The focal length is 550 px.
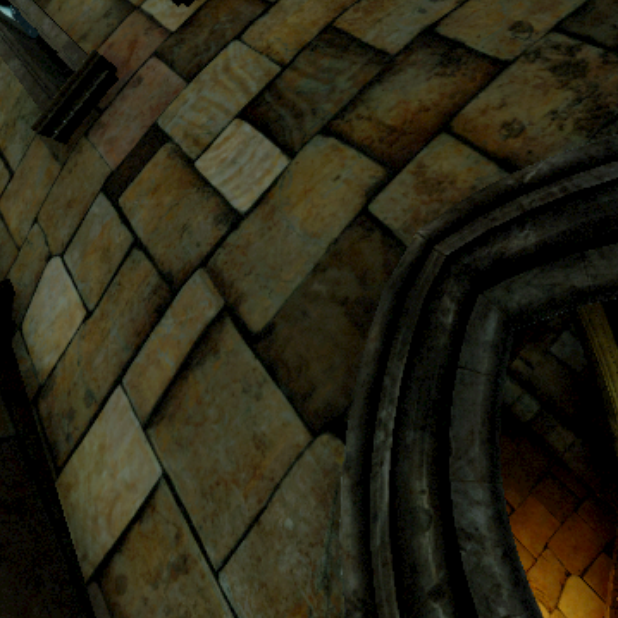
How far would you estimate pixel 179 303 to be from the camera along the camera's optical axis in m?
2.14

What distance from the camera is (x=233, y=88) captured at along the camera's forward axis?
7.79 ft

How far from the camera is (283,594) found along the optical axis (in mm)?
1638

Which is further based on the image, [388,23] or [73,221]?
[73,221]

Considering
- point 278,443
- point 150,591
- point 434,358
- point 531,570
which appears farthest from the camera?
point 531,570

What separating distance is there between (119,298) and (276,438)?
41.8 inches

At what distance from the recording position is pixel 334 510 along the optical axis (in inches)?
61.6

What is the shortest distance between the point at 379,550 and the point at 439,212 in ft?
3.03

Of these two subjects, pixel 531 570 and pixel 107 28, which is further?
pixel 531 570

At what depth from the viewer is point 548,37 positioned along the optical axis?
1.77 meters

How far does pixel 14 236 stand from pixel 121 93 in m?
1.01

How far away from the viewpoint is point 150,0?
2988mm

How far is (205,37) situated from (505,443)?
9246mm

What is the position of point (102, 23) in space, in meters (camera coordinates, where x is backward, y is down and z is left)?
(-3.12, -1.69, 1.22)

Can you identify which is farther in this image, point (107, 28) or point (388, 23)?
point (107, 28)

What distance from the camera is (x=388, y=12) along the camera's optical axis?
7.04 feet

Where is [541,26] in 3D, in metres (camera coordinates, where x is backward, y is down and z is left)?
(-1.81, -1.02, -0.84)

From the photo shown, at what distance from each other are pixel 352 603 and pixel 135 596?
3.18ft

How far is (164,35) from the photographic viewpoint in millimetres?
2810

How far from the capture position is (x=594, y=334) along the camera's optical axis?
7018mm

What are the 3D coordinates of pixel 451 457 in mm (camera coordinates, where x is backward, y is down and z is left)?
(-1604, 403, -404)

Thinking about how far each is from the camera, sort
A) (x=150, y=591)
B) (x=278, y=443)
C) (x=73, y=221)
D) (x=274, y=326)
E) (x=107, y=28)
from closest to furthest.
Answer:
(x=278, y=443) < (x=274, y=326) < (x=150, y=591) < (x=73, y=221) < (x=107, y=28)

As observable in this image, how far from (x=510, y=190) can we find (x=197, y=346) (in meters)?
1.20
